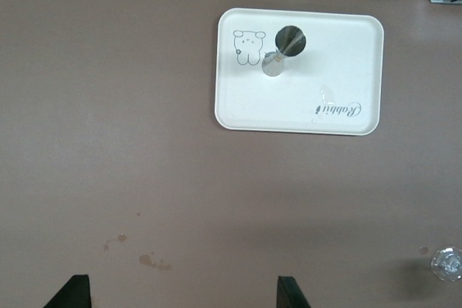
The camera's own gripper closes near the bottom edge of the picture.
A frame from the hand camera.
pointing at the small metal jigger located at [291, 40]: required horizontal and vertical move

It needs 142 mm right and 237 mm up.

How far must the end effector move forward until its tips are level with the small metal jigger located at [291, 40]?

333 mm along the approach axis.

